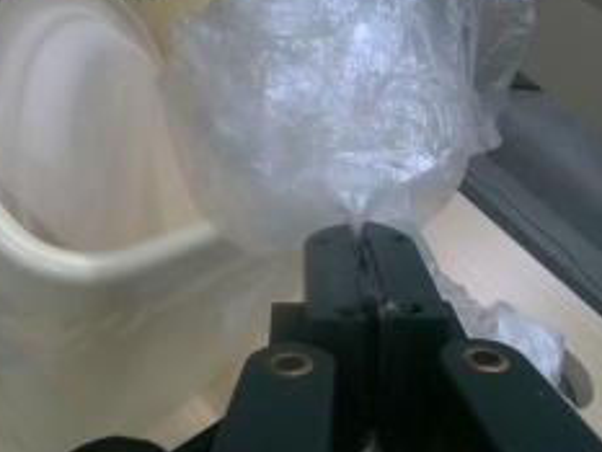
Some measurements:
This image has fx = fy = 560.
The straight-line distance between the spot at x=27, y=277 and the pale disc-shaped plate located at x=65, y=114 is 7.1 centimeters.
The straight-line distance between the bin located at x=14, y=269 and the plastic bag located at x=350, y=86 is 8.9 centimeters.
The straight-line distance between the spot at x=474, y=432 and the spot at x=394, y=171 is 6.9 centimeters.
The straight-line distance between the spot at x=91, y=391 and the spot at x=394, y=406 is 13.8 centimeters.
